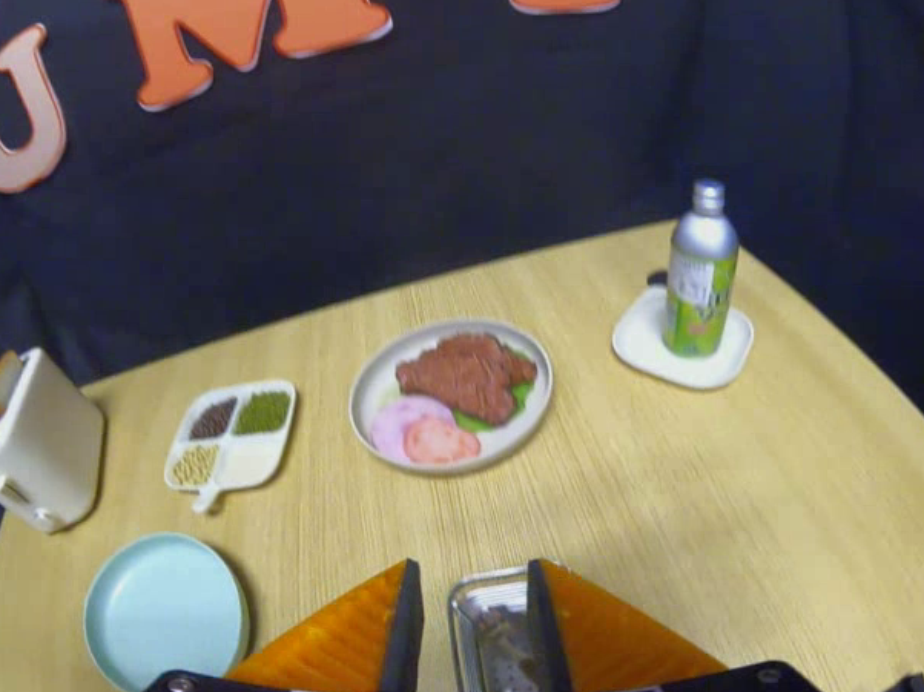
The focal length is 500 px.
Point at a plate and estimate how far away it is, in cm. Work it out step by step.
Position in the image: (379, 425)
Opposite edges: (350, 398), (550, 398)
Size in the image = 550 - 350 = 200 px
Actual size ≈ 20.5 cm
Distance from the camera = focal length * actual size / size in the image = 500 * 20.5 / 200 = 51.2 cm
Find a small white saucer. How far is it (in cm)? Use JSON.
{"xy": [639, 329], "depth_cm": 52.7}
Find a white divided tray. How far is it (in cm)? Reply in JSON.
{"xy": [244, 451], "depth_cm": 49.6}
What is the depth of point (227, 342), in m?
0.735
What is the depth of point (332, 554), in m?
0.390
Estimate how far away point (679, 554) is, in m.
0.332
